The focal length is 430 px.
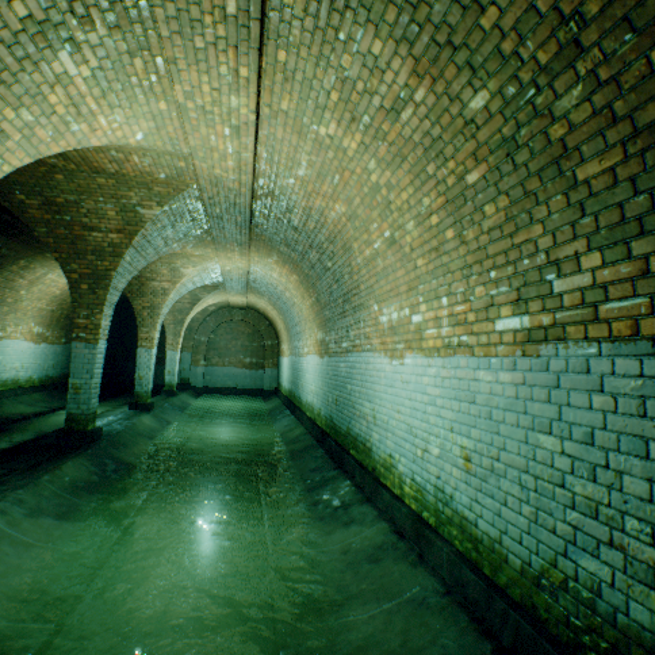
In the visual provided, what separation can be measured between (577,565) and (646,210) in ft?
6.11

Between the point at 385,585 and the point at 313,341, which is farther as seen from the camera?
the point at 313,341

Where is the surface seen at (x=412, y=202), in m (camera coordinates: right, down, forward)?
(0.79, -1.22, 4.22)

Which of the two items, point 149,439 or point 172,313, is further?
point 172,313

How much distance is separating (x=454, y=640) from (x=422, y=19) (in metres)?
4.06

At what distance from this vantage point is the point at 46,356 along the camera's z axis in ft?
53.0

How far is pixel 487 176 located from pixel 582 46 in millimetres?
1026

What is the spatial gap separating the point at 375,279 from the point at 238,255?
569 centimetres

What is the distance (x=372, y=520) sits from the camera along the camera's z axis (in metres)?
5.10

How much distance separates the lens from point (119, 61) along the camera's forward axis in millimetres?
3573

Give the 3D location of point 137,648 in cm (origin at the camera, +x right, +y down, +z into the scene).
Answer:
(-143, 237, 322)

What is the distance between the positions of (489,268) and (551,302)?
69 centimetres

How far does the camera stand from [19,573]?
3.71m

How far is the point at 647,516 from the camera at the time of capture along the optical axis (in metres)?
2.15

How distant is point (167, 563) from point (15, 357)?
42.7 ft

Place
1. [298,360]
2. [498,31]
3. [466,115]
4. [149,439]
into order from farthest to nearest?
1. [298,360]
2. [149,439]
3. [466,115]
4. [498,31]

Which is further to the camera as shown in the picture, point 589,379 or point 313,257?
point 313,257

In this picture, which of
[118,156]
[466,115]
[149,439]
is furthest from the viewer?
[149,439]

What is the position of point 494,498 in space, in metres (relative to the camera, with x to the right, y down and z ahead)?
(1.17, 1.21, 3.31)

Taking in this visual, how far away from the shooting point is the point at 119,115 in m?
4.27

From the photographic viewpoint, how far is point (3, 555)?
152 inches

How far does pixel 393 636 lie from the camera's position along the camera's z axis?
10.9 feet

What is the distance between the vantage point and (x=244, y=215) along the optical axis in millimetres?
7672
